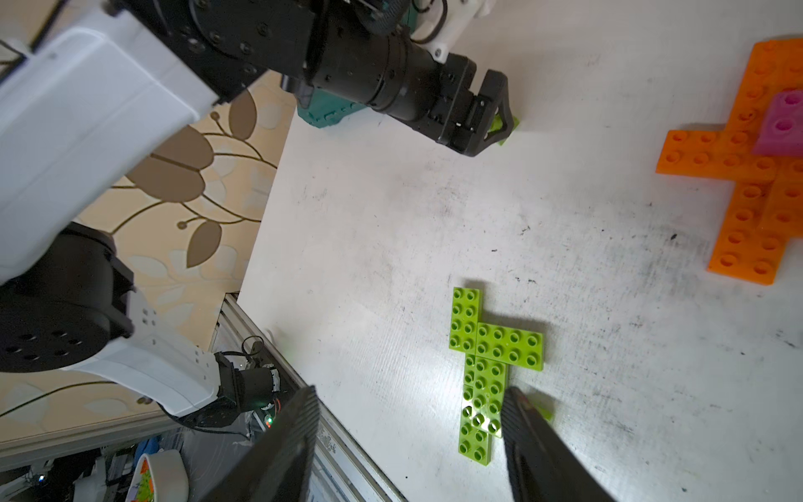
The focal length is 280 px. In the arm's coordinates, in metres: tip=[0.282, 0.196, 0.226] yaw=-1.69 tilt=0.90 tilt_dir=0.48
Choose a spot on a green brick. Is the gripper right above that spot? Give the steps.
Green brick: pixel (508, 346)
Going straight down, the gripper lands at: (542, 353)
Gap right in the picture: about -0.029 m
Gap up in the picture: about 0.005 m
Picture right, in the arm's axes = (cos(yaw), sin(yaw)) = (cos(-1.69), sin(-1.69)) = (-0.119, -0.993)
Picture up, in the arm's axes = (-sin(yaw), cos(yaw)) = (0.993, -0.119)
Move = gap right * picture right + gap up * picture up = -0.029 * (-0.119, -0.993) + 0.005 * (0.993, -0.119) = (0.008, 0.028) m
New position = tip + move = (0.282, 0.196) + (0.008, 0.028) = (0.290, 0.224) m
Distance to move = sqrt(0.008^2 + 0.028^2) = 0.029 m
Lined up (within 0.02 m)? 0.029 >= 0.02, so no
